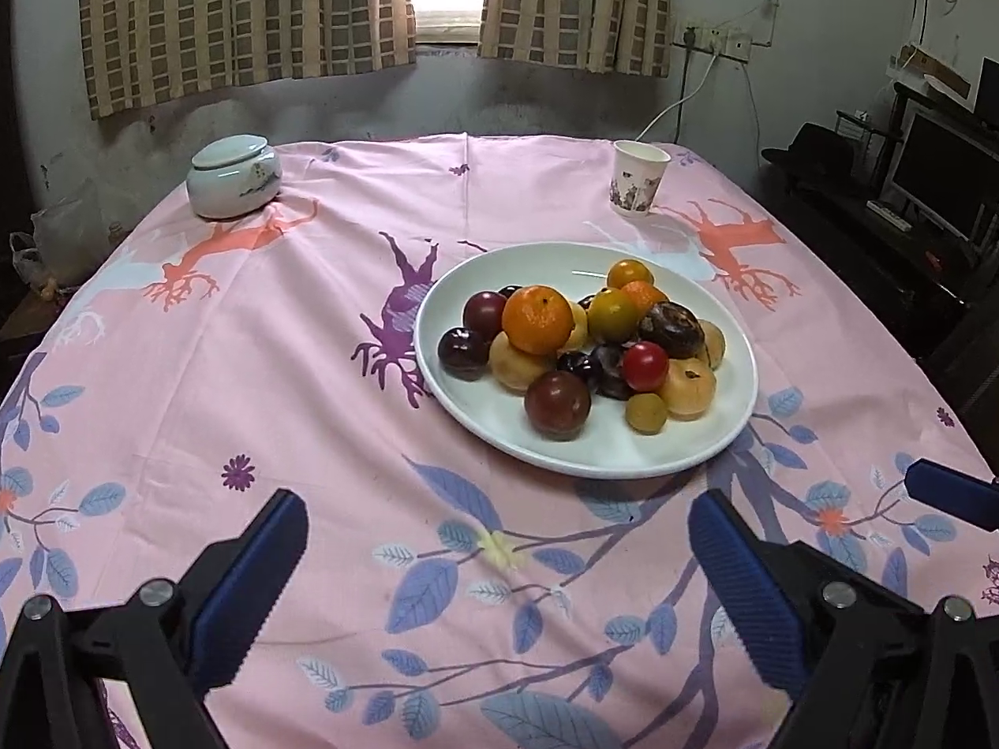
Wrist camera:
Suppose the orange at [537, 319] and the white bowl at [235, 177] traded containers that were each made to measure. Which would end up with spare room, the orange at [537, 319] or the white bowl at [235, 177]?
the orange
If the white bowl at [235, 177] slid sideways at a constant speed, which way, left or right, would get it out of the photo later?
right
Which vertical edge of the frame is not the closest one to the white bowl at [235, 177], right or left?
right
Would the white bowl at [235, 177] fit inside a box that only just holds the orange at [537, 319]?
no
